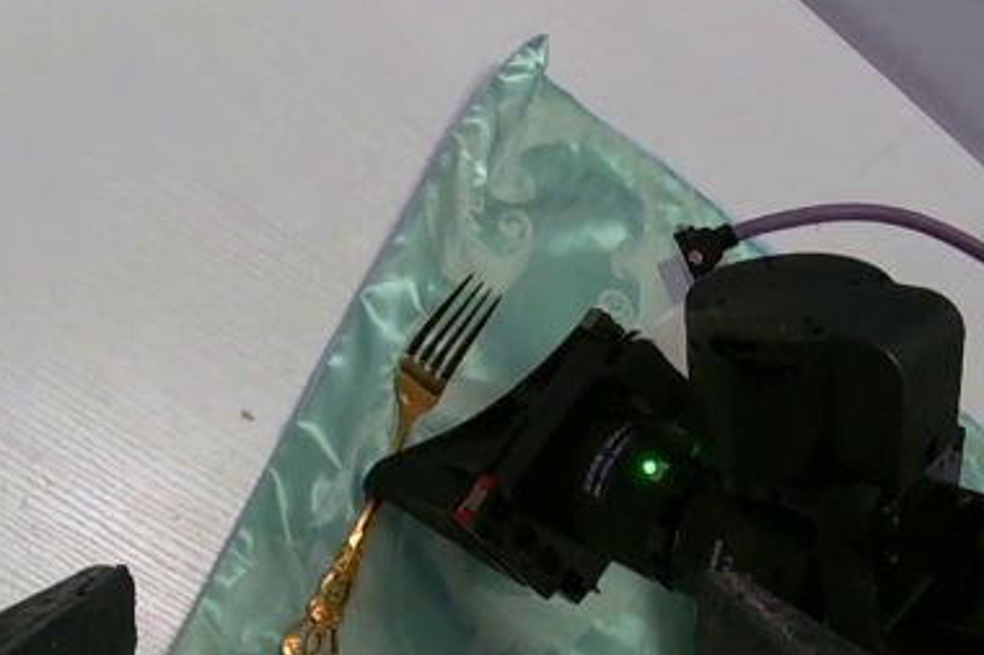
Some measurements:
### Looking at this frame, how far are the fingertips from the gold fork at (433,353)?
around 33.9 cm

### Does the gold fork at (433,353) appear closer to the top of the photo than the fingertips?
yes

